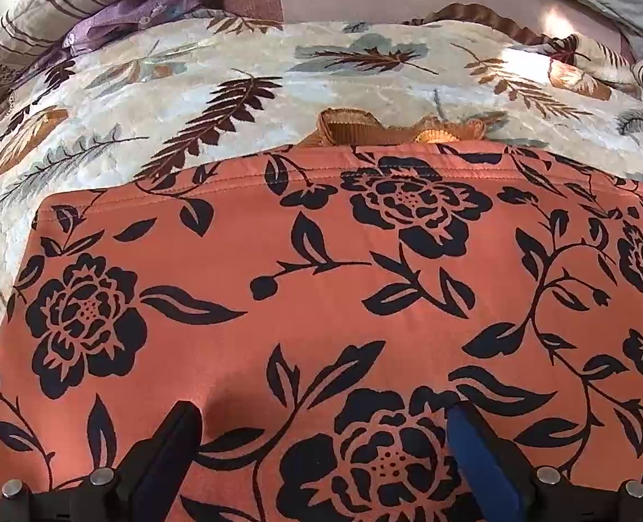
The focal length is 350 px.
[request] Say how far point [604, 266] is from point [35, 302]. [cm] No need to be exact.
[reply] About 32 cm
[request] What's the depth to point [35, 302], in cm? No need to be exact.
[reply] About 14 cm
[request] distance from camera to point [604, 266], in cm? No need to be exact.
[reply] About 15 cm
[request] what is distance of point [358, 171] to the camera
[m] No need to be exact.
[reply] About 0.19 m
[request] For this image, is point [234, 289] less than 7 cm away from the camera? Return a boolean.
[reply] False
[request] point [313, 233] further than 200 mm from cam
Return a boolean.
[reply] False
